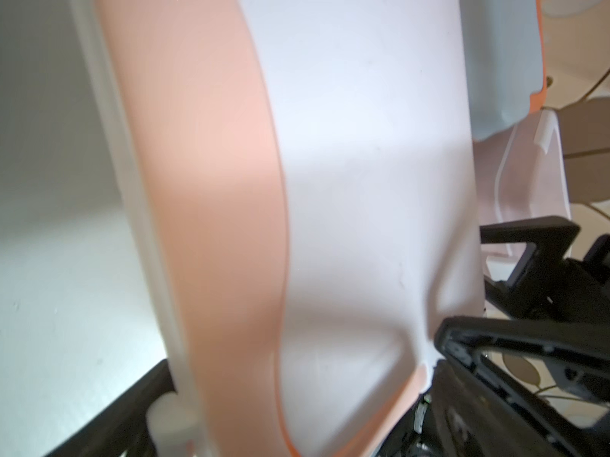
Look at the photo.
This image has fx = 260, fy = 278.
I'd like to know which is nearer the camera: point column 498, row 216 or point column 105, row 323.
point column 105, row 323
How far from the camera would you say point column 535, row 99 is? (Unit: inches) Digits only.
9.0
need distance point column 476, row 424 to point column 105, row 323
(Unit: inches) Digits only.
7.9
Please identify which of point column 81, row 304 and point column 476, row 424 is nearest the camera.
point column 476, row 424
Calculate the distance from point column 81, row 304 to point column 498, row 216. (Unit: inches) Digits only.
13.8
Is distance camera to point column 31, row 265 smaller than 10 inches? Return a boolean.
True
